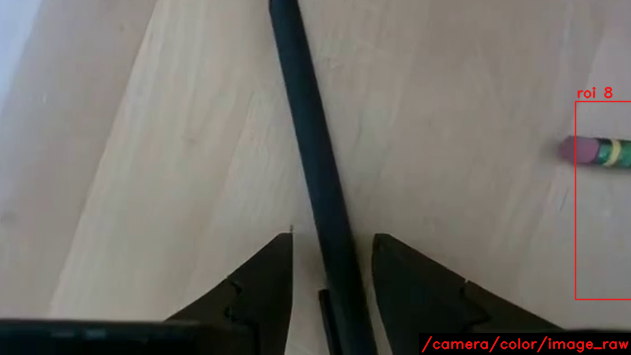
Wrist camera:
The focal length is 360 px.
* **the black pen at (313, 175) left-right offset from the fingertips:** left by 0.3 cm
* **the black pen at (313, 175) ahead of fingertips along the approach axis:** 0.9 cm
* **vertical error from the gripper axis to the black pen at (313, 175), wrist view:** up by 2.1 cm
